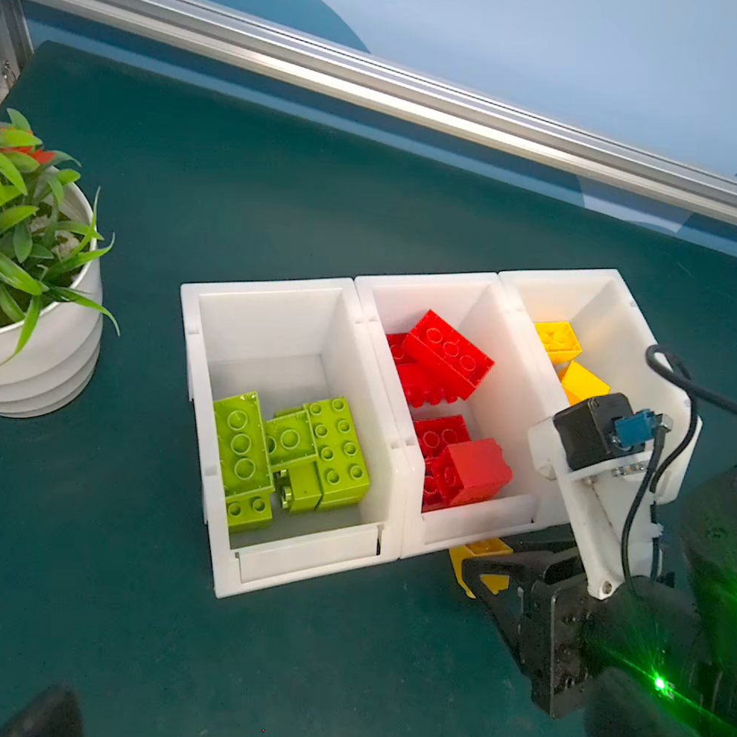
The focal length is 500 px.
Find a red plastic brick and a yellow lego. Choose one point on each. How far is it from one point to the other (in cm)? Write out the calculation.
Red plastic brick: at (434, 343), depth ~ 38.0 cm
Yellow lego: at (583, 377), depth ~ 41.5 cm
Difference in the image plane ~ 13.3 cm
Depth difference = 41.5 - 38.0 = 3.5 cm
Straight-line distance = sqrt(difference in the image plane**2 + depth difference**2) = sqrt(13.3**2 + 3.5**2) = 13.8 cm
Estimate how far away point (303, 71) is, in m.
0.452
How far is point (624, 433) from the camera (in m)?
0.243
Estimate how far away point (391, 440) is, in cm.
31.0
